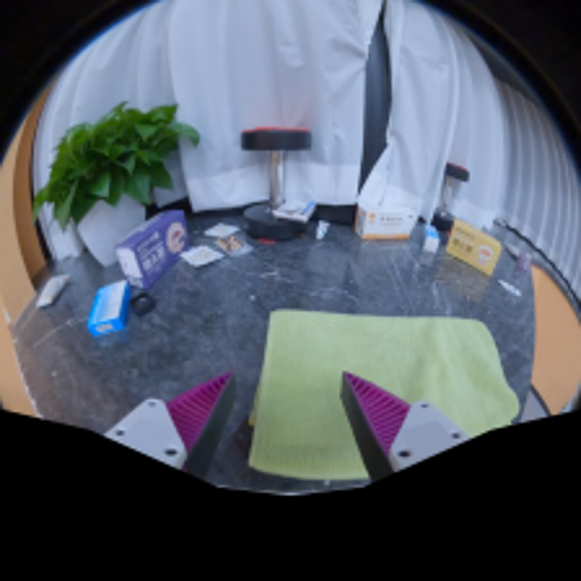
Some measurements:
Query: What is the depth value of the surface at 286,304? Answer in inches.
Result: Roughly 13.9 inches
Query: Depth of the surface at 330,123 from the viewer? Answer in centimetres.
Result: Roughly 42.9 centimetres
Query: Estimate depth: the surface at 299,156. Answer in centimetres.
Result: Roughly 51.5 centimetres
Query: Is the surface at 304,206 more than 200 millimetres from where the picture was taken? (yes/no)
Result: Yes
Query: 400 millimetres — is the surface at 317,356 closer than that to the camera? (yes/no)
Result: Yes
